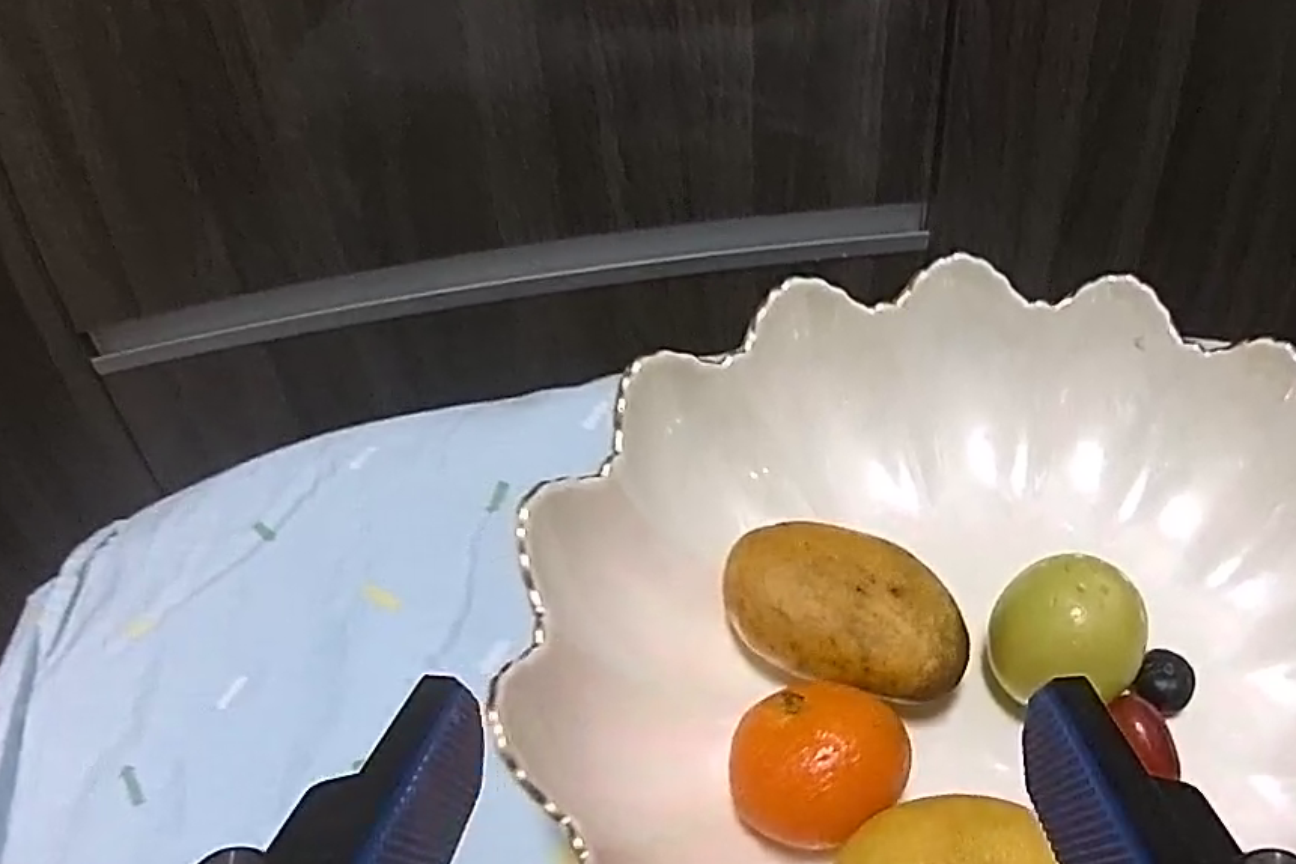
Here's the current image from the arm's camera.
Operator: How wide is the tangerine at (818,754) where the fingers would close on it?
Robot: ~0.045m
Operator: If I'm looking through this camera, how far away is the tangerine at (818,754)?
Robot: ~0.216m
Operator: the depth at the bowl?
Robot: ~0.323m
